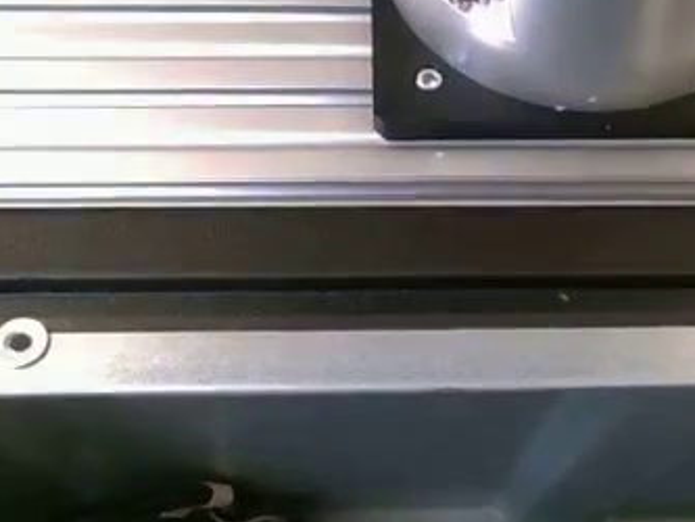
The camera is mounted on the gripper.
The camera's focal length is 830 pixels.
The range from the camera to the surface at (x=270, y=222) is 3.1 inches.
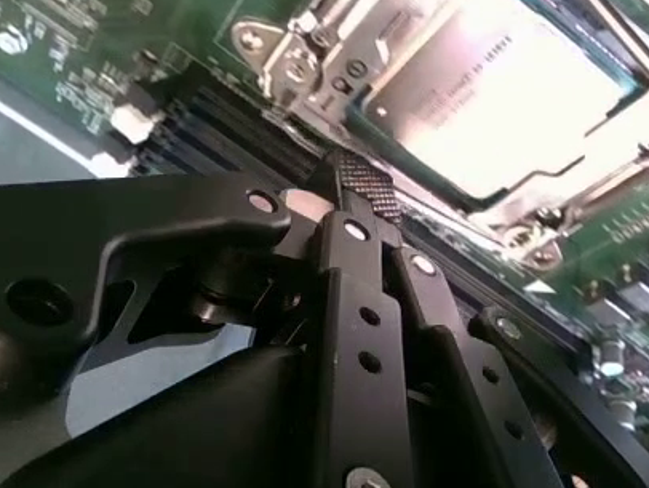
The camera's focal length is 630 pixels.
The range from the camera to the surface at (x=250, y=476) is 2.7 inches.
